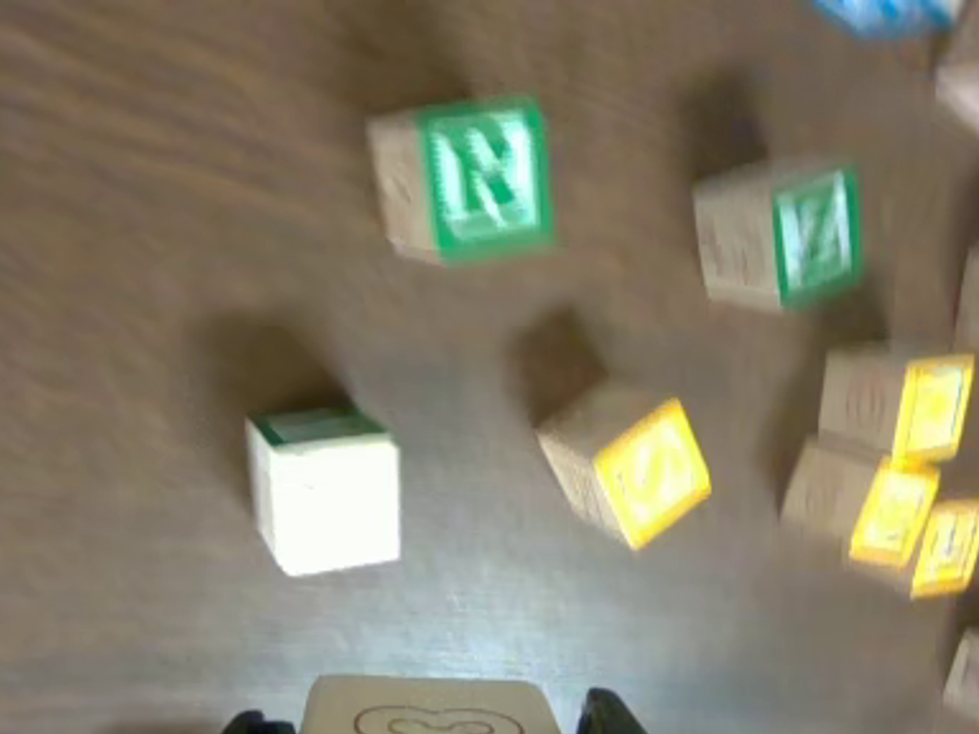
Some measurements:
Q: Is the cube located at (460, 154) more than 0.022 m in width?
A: yes
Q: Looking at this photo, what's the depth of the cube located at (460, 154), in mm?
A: about 184 mm
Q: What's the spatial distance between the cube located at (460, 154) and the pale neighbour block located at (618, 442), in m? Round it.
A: about 0.09 m
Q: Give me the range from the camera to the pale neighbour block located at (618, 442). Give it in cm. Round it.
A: about 22 cm
